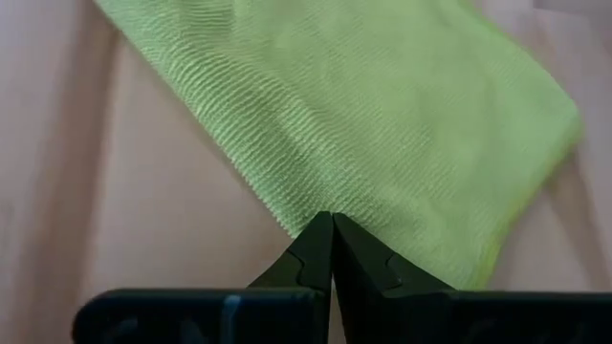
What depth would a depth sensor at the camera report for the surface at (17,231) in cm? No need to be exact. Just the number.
9

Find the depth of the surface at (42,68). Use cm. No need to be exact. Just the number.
10

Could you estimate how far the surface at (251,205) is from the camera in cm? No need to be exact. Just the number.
10

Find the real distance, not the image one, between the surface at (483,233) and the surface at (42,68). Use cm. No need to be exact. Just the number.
17

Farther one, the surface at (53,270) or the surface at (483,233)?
surface at (483,233)

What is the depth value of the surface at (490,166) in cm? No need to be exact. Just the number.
13

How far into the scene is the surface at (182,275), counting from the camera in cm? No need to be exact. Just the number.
9

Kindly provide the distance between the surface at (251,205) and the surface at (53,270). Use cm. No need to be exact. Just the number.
6

